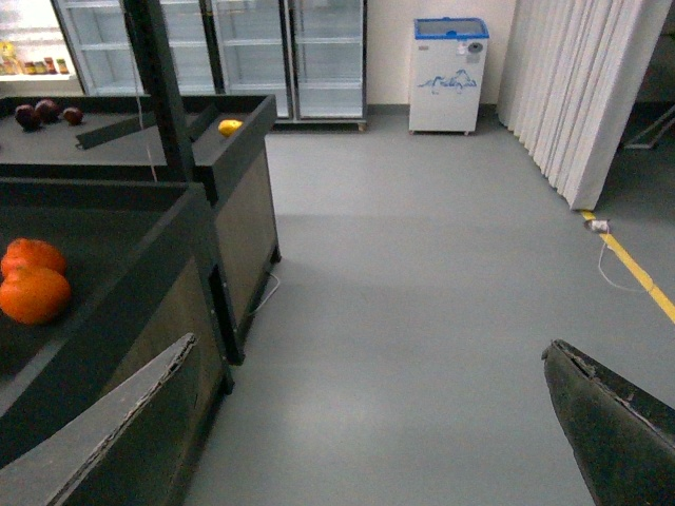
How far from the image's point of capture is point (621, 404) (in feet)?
0.249

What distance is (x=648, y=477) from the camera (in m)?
0.071

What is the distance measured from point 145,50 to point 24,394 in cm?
67.9

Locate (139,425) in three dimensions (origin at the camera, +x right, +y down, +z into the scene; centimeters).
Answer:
(-3.5, 3.0, 7.4)

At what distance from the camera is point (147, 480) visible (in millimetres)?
78

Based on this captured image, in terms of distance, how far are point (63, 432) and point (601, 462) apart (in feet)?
0.322

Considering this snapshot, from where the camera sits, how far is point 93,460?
2.47 inches

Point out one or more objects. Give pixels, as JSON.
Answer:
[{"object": "dark tabletop", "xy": [105, 200]}, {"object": "white chest freezer", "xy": [449, 67]}, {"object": "small yellow fruit", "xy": [229, 127]}]

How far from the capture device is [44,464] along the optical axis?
0.061 m

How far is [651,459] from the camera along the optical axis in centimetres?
7.0

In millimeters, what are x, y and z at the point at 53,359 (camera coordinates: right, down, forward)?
(-364, 130, 532)

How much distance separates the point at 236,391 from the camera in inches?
51.06

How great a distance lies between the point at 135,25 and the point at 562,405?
98.0 cm

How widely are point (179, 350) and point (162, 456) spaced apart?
0.069 feet

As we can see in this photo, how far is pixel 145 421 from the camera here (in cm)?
7.5
